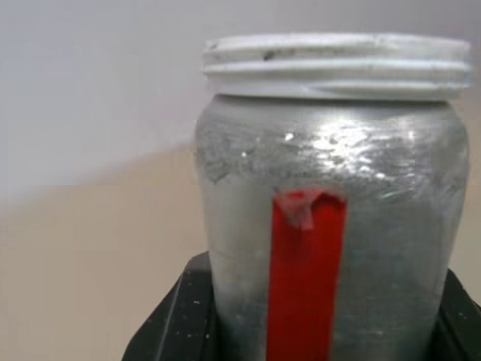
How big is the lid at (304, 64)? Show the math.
Actual size ≈ 4.0 cm
Edges: (204, 63), (471, 68)
Size in the image = √((471 − 204)² + (68 − 63)²) = 267 px
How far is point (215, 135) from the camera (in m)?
0.06
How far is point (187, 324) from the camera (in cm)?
6.6
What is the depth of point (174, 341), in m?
0.06
